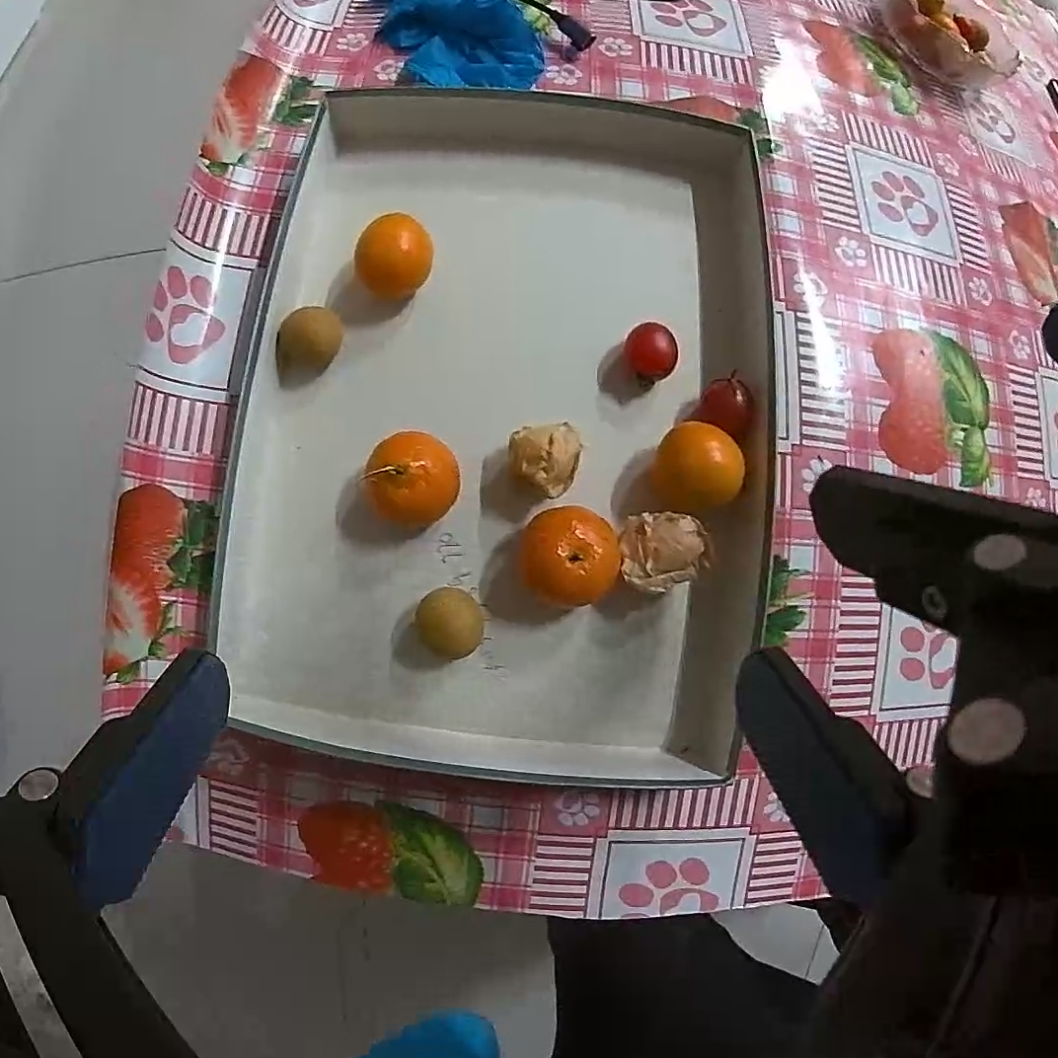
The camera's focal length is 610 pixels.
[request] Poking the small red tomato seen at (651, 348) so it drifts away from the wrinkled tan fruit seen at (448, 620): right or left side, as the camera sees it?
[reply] left
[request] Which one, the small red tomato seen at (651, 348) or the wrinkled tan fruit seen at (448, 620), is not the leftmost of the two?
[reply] the small red tomato
